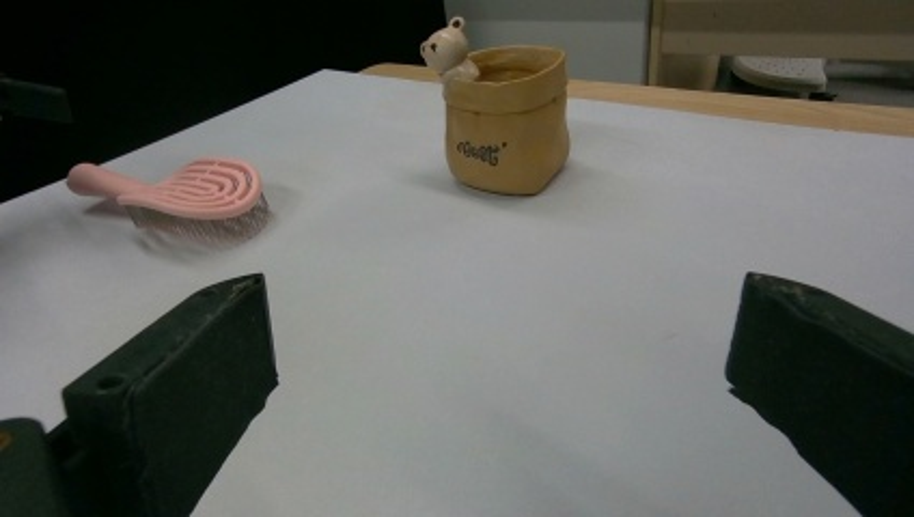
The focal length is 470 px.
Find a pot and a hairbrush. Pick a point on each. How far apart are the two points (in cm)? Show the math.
Pot: pixel (507, 117), depth ≈ 27.6 cm
Hairbrush: pixel (195, 192), depth ≈ 33.6 cm
Offset across the image ≈ 22.2 cm
Depth offset = 33.6 - 27.6 = 6.0 cm
Distance = √(offset across the image² + depth offset²) = √(22.2² + 6.0²) = 23.0 cm
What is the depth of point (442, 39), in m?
0.28
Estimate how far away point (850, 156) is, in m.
0.28
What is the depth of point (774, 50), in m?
1.20
